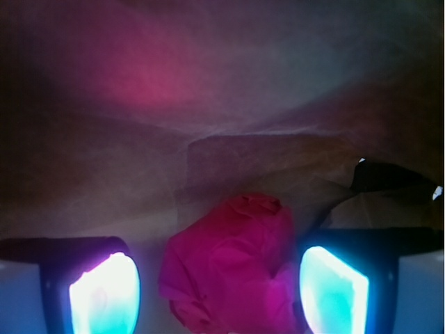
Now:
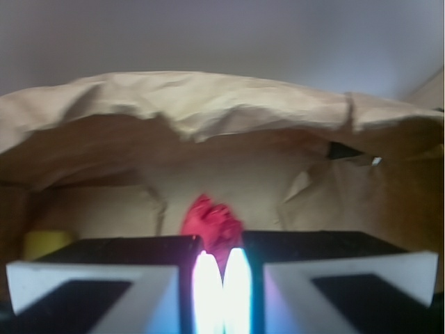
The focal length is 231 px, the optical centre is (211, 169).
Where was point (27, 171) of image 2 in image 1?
out of view
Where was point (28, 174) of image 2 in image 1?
out of view
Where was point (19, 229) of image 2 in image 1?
out of view
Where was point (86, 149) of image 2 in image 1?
out of view
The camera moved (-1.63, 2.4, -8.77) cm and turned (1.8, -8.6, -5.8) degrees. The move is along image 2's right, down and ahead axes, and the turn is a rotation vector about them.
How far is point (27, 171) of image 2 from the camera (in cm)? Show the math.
Match in image 1: out of view, so can't triangulate
Depth ≈ 14.7 cm
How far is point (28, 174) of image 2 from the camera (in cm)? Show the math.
Match in image 1: out of view, so can't triangulate
Depth ≈ 15.2 cm
